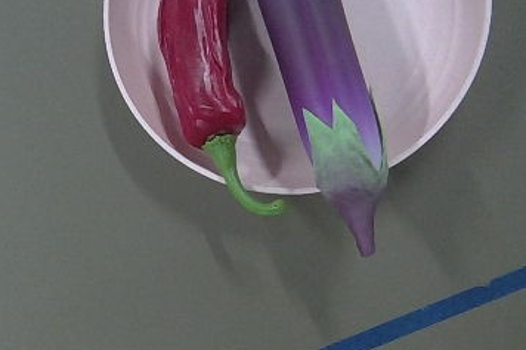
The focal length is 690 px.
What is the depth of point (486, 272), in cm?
35.7
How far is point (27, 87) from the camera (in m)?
0.409
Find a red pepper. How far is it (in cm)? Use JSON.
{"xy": [200, 31], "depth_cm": 35.2}
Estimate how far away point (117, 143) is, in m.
0.397
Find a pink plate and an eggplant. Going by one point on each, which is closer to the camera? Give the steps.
Pink plate: pixel (424, 2), depth: about 36.7 cm
Eggplant: pixel (291, 2), depth: about 33.1 cm
Depths: 33.1 < 36.7
Answer: eggplant
